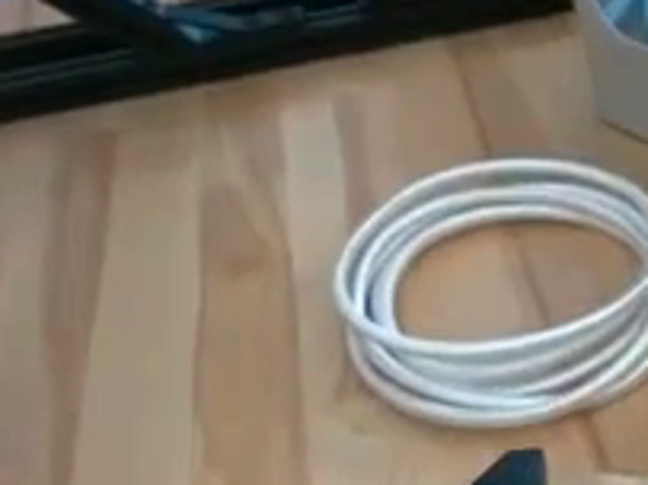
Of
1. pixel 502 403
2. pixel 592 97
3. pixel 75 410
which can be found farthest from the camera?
pixel 592 97

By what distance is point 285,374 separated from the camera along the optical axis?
424mm

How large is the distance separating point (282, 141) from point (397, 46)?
10.7 cm

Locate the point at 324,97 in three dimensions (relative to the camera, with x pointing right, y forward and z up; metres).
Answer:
(0.002, 0.599, 0.079)

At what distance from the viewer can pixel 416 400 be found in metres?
0.38

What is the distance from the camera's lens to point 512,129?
53.0cm

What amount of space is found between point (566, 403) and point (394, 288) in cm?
10.7

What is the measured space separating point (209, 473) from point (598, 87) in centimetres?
26.4

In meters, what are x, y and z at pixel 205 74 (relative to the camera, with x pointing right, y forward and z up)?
(-0.063, 0.640, 0.095)

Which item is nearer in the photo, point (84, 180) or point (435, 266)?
point (435, 266)

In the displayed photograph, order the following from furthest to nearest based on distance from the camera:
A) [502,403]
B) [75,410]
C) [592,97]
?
[592,97]
[75,410]
[502,403]

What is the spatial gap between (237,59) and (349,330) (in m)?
0.26

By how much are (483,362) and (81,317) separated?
19.2 cm

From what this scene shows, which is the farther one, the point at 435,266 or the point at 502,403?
the point at 435,266

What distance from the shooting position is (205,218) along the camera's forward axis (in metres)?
0.53

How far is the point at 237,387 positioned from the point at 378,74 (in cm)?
24.4

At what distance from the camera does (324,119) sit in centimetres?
57.9

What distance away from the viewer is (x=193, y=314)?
46.9 cm

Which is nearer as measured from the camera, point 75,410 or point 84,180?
point 75,410

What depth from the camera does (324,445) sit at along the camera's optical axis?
0.39 m

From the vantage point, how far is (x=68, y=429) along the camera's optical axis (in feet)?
1.41

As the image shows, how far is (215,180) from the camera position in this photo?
0.56 meters

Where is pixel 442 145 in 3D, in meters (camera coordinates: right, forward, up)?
(0.060, 0.533, 0.049)
